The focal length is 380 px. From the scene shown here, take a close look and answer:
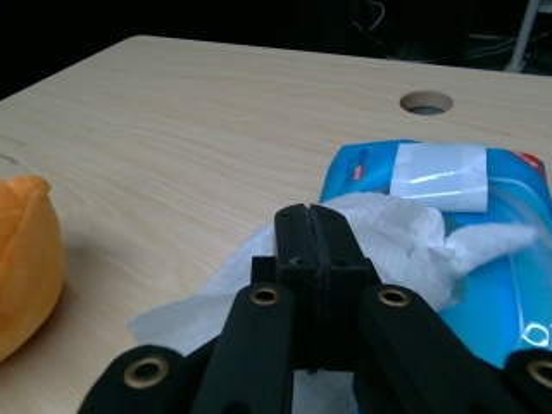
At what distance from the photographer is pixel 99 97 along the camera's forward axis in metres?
0.495

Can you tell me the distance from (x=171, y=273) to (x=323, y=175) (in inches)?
5.62

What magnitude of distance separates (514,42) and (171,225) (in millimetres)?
2132

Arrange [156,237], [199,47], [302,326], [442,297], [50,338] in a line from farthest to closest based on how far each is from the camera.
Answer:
[199,47]
[156,237]
[50,338]
[442,297]
[302,326]

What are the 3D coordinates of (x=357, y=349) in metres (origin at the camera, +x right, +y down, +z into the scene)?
(0.016, 0.028, 0.075)

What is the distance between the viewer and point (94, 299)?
0.818 feet

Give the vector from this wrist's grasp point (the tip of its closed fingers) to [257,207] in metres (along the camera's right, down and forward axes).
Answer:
(-0.021, -0.006, 0.180)

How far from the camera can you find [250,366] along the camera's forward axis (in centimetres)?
5.3

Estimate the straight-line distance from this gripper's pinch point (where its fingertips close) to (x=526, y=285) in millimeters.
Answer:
93

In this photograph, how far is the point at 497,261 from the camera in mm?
148

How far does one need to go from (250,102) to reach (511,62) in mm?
1808

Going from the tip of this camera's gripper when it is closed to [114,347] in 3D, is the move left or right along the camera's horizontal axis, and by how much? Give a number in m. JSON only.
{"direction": "left", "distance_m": 0.103}

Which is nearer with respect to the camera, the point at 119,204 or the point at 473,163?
the point at 473,163

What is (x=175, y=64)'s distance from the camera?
21.32 inches

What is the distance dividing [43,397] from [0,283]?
70 millimetres

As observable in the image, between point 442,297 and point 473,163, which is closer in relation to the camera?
point 442,297

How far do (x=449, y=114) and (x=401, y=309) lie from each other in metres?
0.332

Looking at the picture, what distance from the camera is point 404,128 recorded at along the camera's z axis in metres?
0.343

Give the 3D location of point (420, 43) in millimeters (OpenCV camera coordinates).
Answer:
(671, -760, 1753)

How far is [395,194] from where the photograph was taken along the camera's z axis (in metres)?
0.174

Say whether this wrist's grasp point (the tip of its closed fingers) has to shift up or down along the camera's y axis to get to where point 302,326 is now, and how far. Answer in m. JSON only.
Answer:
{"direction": "down", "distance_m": 0.018}

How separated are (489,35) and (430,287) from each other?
2.148m

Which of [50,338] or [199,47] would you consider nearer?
[50,338]

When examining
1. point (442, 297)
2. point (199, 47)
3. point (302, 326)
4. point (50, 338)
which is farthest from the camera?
point (199, 47)

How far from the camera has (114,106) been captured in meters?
0.470

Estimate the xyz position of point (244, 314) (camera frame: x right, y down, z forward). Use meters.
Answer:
(-0.005, 0.018, 0.064)

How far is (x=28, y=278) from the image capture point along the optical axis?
0.199 m
